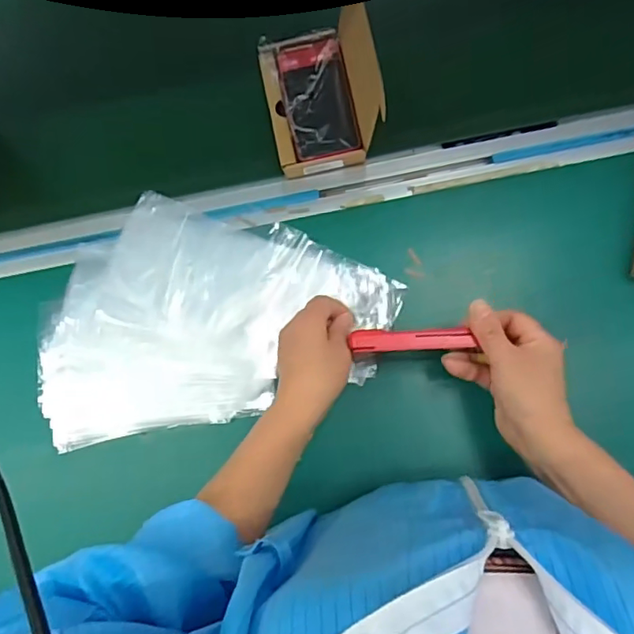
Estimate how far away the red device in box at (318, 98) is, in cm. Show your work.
Edges: (304, 43), (329, 155)
Real span ≈ 11.1 cm
Apparent span = sqrt((329 - 304)^2 + (155 - 43)^2) = 115 px
Focal length ≈ 550 px
Depth = focal length * real span / apparent span = 550 * 11.1 / 115 = 53.1 cm
